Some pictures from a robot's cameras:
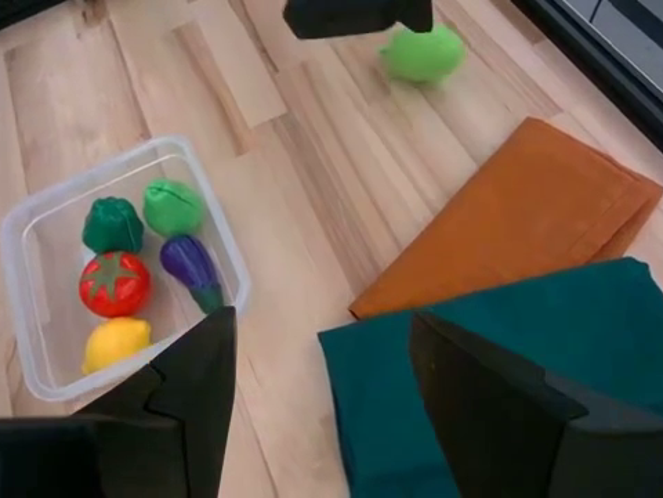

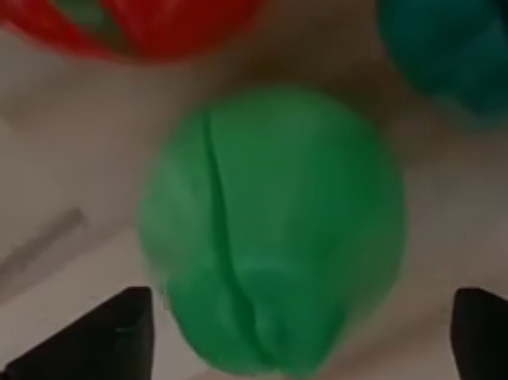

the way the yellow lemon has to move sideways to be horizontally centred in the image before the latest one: right.
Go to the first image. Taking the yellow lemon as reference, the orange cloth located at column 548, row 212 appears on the right side in the photo.
